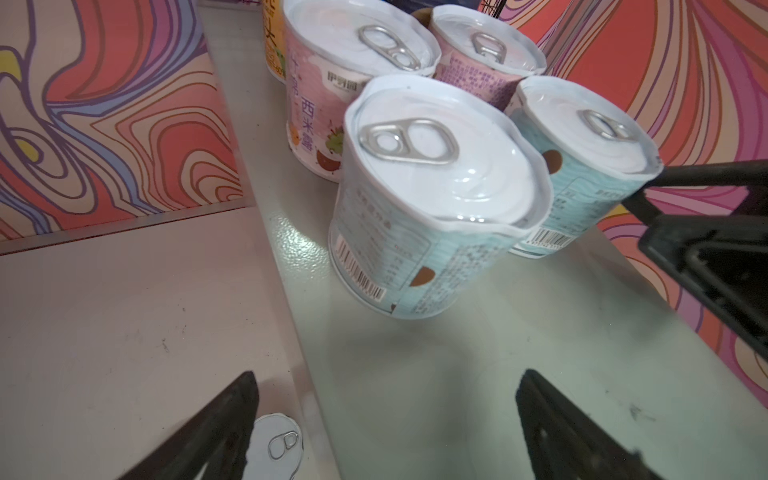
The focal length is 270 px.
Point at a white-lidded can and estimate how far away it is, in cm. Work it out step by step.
Pixel: (446, 187)
Edge pixels: (347, 111), (485, 267)
Apparent span = sqrt((485 - 347)^2 + (267 - 111)^2) = 208 px
Actual span: about 6.6 cm
Depth = focal length * actual span / apparent span = 270 * 6.6 / 208 = 8.6 cm
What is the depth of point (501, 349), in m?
0.125
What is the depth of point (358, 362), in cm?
10.6
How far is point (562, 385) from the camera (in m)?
0.123
